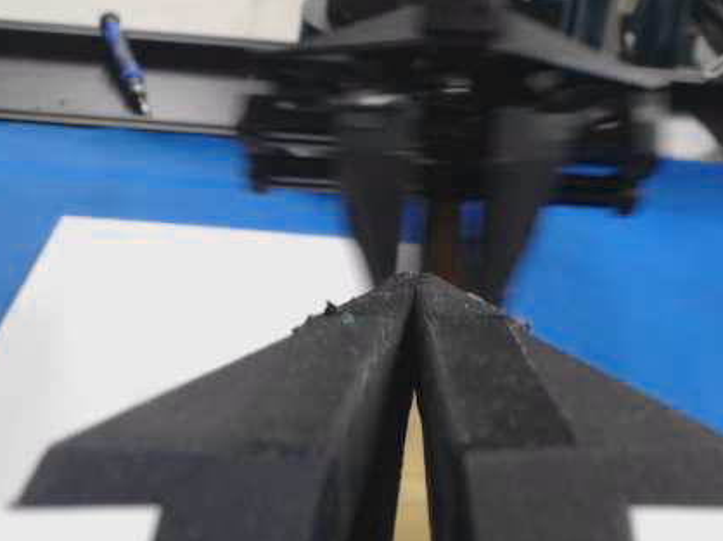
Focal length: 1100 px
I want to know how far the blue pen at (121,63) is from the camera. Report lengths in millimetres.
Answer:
~921 mm
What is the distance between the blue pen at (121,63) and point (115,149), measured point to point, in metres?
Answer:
~0.145 m
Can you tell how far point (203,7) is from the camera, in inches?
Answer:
~108.9 in
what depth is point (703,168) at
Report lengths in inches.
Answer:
~32.2 in
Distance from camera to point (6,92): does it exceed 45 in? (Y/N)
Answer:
N
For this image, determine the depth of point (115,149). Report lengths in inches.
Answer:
~31.7 in
